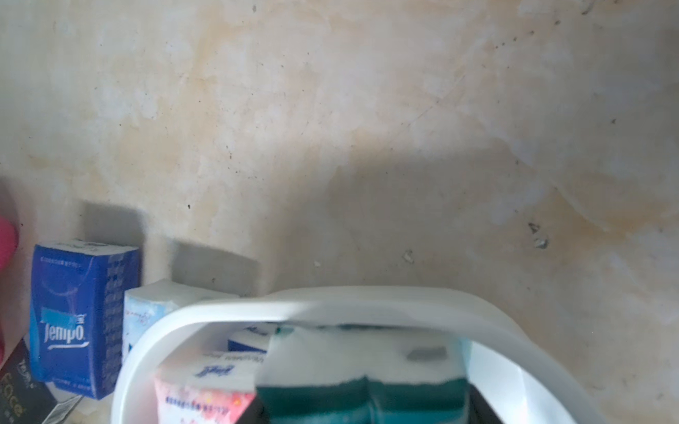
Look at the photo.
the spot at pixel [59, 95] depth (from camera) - 22.4 cm
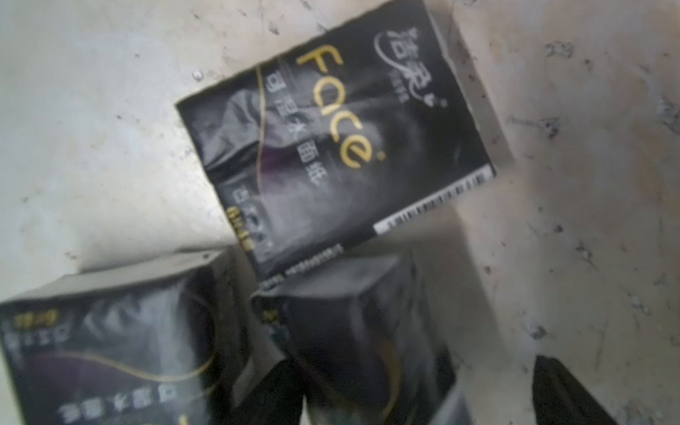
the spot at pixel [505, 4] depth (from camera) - 9.0 cm
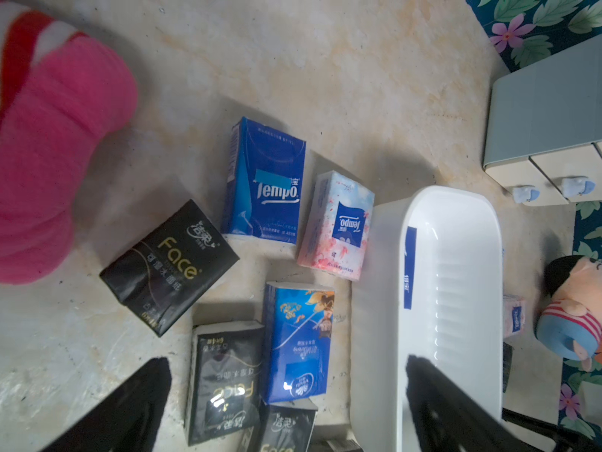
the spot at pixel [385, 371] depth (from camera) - 19.6 cm
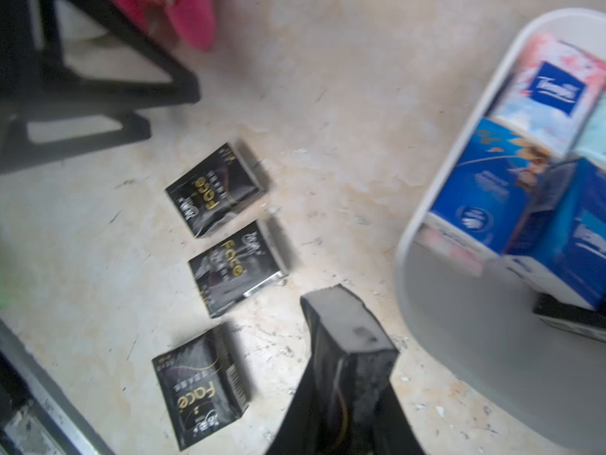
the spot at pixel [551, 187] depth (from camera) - 14.8 cm
